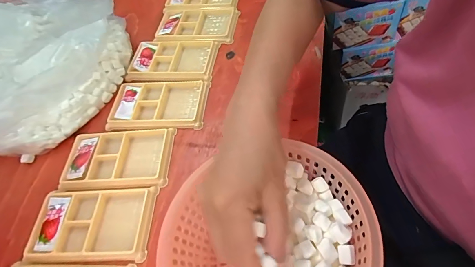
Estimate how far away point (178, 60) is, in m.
0.46
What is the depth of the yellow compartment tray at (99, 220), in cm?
33.4
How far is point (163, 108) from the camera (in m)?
0.41
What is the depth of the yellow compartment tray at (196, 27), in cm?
50.3
